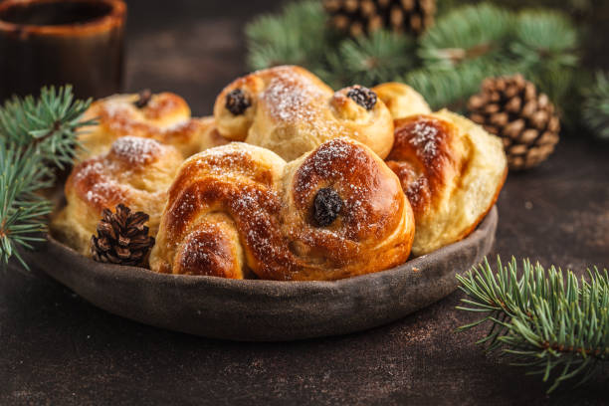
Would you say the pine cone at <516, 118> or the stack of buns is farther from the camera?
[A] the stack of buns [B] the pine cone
B
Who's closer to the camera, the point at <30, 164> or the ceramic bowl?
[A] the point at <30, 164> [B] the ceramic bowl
B
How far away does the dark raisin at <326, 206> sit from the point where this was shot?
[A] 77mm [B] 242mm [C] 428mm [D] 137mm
C
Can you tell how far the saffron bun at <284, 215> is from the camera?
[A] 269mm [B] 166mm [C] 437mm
C
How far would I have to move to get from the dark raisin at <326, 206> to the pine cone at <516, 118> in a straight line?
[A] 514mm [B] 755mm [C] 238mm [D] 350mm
C
